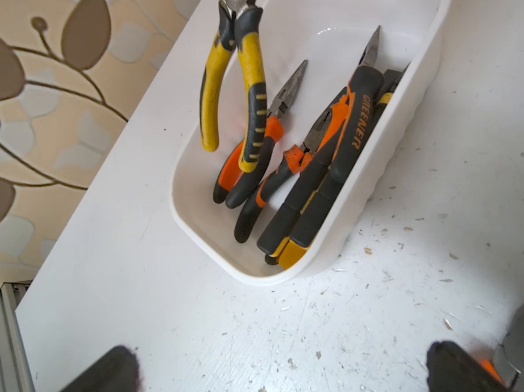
[request] How far ahead of your fingertips is the hanging pliers near (252, 72), counting only the way the gripper faces?
[reply] 126mm.
[request] Need to align with the hanging pliers near (252, 72): what's my horizontal and vertical correction?
[reply] Left: 16mm / up: 69mm.
